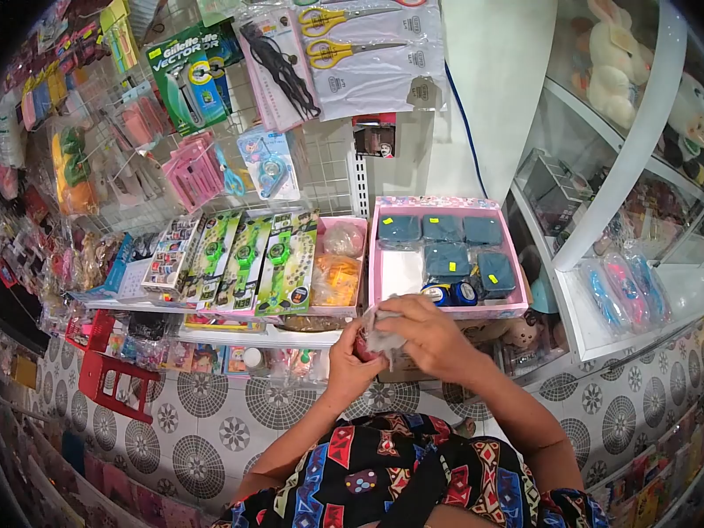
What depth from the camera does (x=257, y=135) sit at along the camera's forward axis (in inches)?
16.74

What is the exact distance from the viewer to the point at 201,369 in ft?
3.759

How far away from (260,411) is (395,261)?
43.08 inches

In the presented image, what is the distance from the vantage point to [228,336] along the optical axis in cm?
88.5

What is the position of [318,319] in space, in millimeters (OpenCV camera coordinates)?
(-111, 183, 877)

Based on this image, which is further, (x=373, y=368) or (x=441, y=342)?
(x=373, y=368)

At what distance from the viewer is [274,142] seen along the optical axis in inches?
17.12

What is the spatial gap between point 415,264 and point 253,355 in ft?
2.721

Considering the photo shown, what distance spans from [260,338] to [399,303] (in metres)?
0.723

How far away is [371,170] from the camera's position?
28.74 inches

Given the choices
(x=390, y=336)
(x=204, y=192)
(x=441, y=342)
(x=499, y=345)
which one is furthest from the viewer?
(x=499, y=345)

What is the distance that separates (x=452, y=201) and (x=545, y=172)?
25.9cm

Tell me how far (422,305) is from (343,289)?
0.872 ft

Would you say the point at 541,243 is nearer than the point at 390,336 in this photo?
No

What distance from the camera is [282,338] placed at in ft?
2.968

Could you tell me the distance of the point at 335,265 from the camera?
0.586 metres

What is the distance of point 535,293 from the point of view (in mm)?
539

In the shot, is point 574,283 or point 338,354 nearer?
point 338,354

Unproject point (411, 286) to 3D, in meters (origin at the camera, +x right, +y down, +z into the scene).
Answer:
(0.127, 0.048, 0.572)

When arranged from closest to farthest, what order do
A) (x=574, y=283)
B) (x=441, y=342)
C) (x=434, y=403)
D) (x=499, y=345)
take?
(x=441, y=342)
(x=574, y=283)
(x=499, y=345)
(x=434, y=403)

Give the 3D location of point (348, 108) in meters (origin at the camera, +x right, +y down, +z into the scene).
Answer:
(-0.008, -0.277, 0.423)

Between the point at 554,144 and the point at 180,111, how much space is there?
845 millimetres

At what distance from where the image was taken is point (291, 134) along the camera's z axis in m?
0.453
